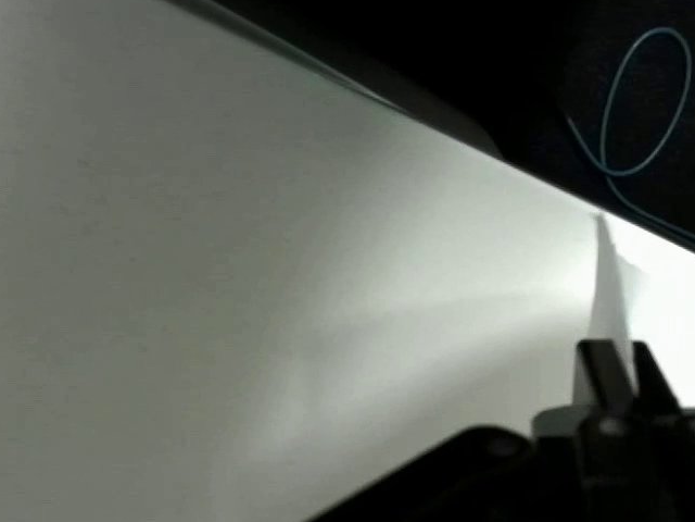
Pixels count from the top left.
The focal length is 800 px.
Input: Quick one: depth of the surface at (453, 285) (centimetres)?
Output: 30.1 cm.
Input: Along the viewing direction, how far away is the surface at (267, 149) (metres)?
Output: 0.275 m.
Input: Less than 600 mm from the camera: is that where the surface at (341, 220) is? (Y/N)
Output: Y.
